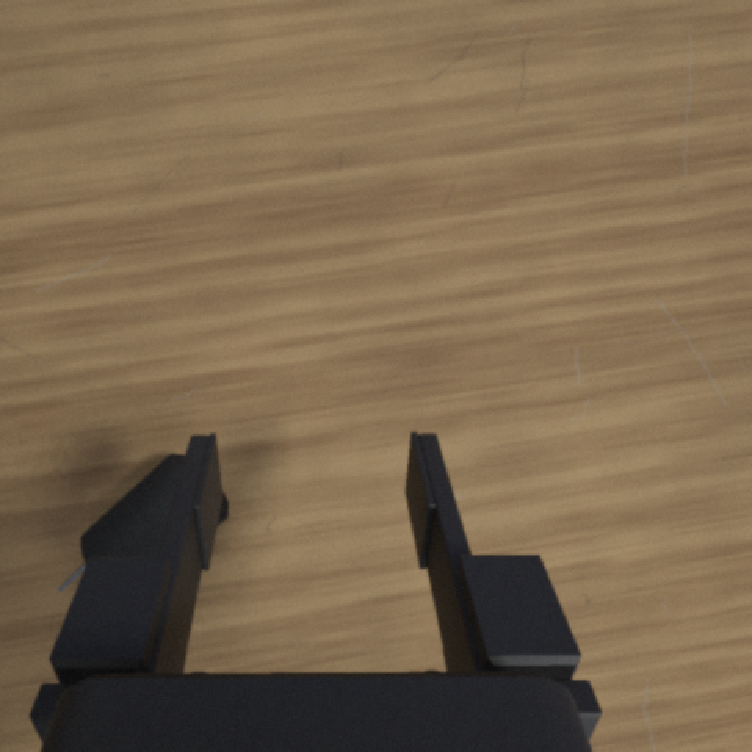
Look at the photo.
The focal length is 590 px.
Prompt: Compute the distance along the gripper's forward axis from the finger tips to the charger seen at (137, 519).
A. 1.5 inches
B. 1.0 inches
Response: B

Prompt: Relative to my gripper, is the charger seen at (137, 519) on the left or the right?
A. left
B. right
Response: A

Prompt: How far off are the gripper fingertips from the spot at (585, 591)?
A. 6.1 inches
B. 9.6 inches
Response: A

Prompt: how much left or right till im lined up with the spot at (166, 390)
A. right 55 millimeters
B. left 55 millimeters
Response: B

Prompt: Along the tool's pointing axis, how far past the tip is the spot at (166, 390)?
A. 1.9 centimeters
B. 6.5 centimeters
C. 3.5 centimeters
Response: B

